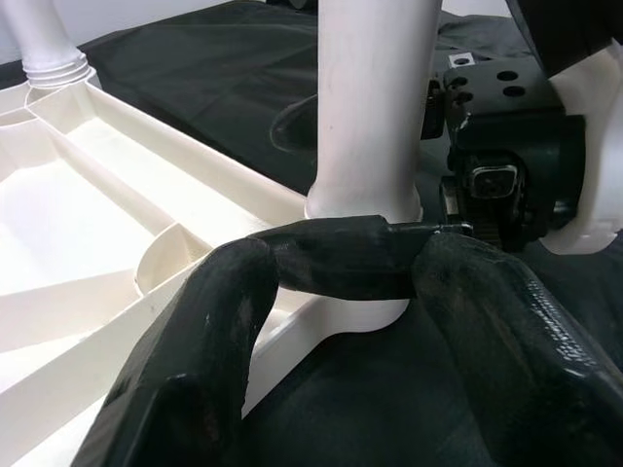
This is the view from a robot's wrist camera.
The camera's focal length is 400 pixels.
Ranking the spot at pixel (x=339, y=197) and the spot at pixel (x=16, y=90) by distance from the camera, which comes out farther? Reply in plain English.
The farther one is the spot at pixel (x=16, y=90).

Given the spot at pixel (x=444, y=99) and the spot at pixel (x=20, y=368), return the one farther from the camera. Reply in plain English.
The spot at pixel (x=20, y=368) is further.

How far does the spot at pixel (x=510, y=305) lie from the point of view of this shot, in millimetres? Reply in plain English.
Maybe 64 millimetres.

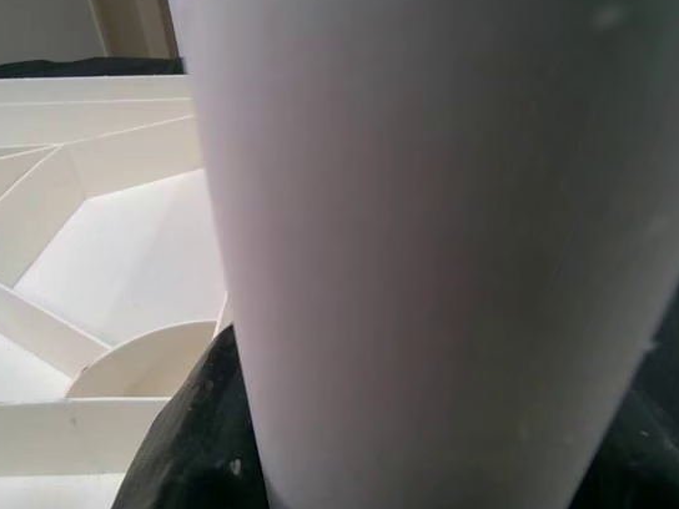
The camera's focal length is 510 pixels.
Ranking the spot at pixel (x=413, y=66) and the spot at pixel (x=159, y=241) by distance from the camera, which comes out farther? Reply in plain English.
The farther one is the spot at pixel (x=159, y=241).

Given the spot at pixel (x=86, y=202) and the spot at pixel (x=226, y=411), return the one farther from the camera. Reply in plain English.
The spot at pixel (x=86, y=202) is further.

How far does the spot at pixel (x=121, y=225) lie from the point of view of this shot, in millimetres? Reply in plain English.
Maybe 253 millimetres.

